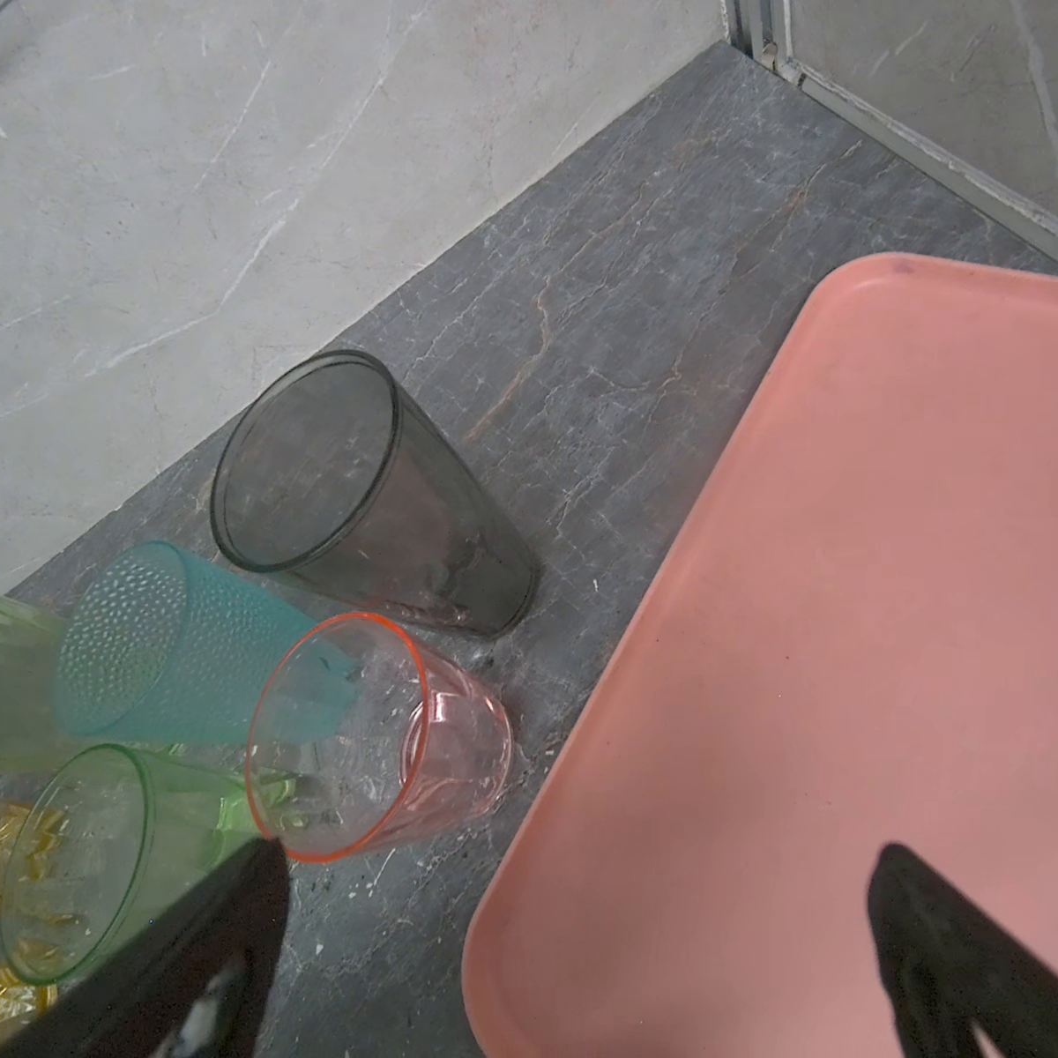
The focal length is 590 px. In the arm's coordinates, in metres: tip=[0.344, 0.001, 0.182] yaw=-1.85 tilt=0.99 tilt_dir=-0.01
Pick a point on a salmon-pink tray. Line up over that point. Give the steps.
Salmon-pink tray: pixel (1046, 619)
Going straight down, the gripper lands at: (730, 854)
Offset right in the picture ≈ 0.129 m
Offset up in the picture ≈ 0.074 m
Picture right, in the arm's axes = (cos(yaw), sin(yaw)) = (cos(-1.85), sin(-1.85)) = (-0.276, -0.961)
Picture up, in the arm's axes = (-sin(yaw), cos(yaw)) = (0.961, -0.276)
Move = offset right * picture right + offset up * picture up = 0.129 * (-0.276, -0.961) + 0.074 * (0.961, -0.276) = (0.036, -0.144) m
Target = tip + move = (0.344, 0.001) + (0.036, -0.144) = (0.380, -0.143) m
Length of the move = sqrt(0.036^2 + (-0.144)^2) = 0.148 m
Lined up before the move (within 0.02 m)? 0.148 >= 0.02, so no
